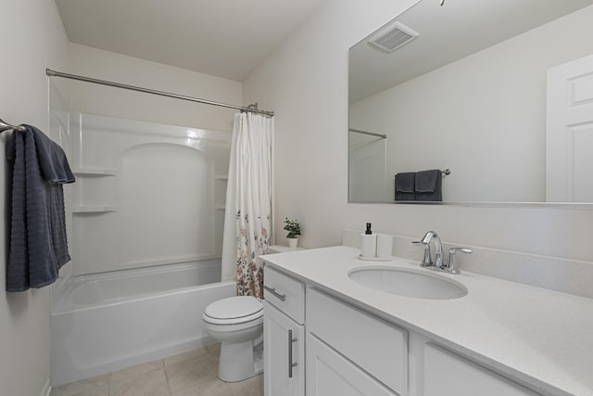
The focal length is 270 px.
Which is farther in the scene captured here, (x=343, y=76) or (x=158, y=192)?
(x=158, y=192)

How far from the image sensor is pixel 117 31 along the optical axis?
2209mm

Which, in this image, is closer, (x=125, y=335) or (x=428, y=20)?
(x=428, y=20)

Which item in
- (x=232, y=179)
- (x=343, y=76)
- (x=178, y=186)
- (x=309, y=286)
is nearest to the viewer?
(x=309, y=286)

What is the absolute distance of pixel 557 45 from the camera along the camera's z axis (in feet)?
2.83

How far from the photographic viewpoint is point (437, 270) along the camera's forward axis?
3.40ft

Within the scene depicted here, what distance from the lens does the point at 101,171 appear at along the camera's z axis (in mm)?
2361

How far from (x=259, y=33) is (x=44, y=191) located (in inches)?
72.9

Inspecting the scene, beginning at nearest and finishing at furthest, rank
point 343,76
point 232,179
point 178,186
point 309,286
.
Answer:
point 309,286, point 343,76, point 232,179, point 178,186

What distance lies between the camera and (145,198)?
2.61m

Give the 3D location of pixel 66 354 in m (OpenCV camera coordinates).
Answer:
(-1.39, 0.94, 1.64)

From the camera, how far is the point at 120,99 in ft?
8.48

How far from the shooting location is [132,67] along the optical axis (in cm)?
263

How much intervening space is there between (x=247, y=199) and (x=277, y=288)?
1.18 metres

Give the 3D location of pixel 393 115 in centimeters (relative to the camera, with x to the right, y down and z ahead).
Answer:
(50, -42, 139)

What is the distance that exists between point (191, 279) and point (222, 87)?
6.96 feet

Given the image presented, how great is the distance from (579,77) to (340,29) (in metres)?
1.25

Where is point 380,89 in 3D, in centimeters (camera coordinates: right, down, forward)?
(45, -58, 146)

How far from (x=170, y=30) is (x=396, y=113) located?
6.40 ft

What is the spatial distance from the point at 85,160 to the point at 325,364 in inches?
99.1

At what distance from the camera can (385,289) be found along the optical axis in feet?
3.69

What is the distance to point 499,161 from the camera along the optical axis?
3.24 feet

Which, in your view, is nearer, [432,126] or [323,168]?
[432,126]
